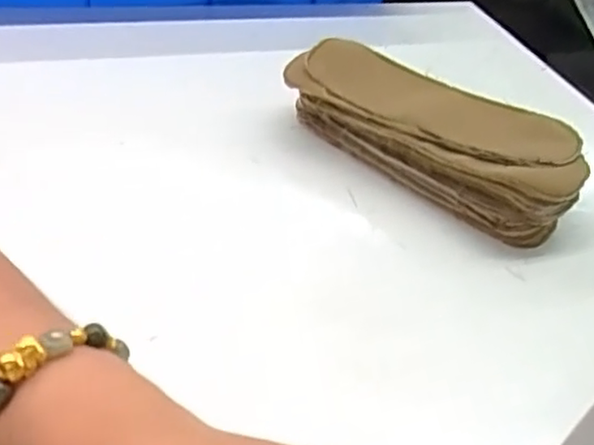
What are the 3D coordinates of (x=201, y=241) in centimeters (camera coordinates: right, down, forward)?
(-6.5, 1.3, 43.1)

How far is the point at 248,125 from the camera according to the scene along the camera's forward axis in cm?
47.0

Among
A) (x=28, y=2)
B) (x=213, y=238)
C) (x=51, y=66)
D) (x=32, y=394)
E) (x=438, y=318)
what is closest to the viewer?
(x=32, y=394)

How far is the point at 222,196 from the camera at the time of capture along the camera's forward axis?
17.21 inches

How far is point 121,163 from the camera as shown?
427 mm

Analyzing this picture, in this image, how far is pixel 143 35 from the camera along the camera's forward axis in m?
0.568

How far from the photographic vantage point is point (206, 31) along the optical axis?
1.931ft

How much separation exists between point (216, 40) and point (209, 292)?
0.906 ft

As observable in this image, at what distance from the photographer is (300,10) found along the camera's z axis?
0.626 meters

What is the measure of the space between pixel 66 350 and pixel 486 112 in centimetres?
32.4

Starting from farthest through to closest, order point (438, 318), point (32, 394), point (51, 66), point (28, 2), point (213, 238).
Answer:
point (28, 2)
point (51, 66)
point (213, 238)
point (438, 318)
point (32, 394)

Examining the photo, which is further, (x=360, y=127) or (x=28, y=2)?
(x=28, y=2)

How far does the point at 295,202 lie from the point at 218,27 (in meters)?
0.243

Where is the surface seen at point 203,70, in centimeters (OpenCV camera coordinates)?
(-7.5, -12.1, 50.9)

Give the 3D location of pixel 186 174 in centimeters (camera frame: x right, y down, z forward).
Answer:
(-7.6, -3.3, 43.5)

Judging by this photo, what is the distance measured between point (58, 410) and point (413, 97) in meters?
0.318

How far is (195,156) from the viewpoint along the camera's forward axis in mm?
442

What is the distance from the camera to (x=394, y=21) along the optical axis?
632 millimetres

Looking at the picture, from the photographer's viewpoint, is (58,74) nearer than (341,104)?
No

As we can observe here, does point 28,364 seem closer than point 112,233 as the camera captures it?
Yes

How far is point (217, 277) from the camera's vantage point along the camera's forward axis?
423 mm

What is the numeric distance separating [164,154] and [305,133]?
4.05 inches

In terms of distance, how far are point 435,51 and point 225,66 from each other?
0.210 metres
